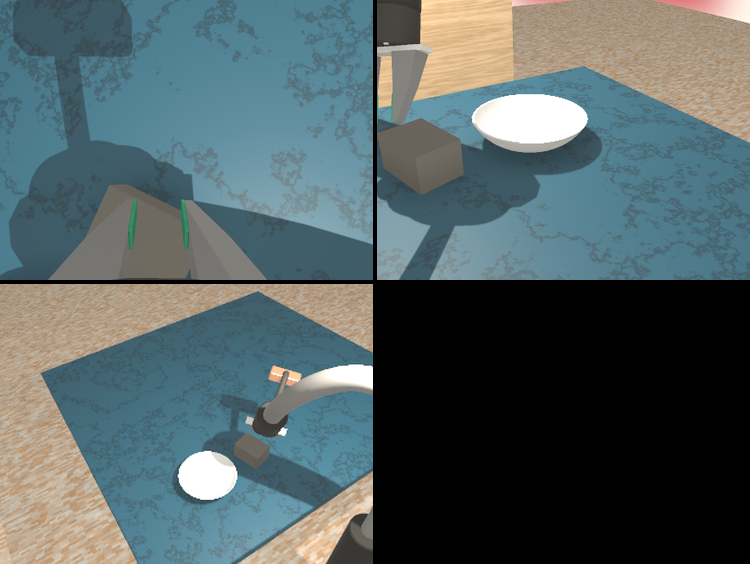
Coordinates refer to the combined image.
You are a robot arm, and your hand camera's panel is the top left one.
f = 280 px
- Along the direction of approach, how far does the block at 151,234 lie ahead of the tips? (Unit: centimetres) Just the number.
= 1.4
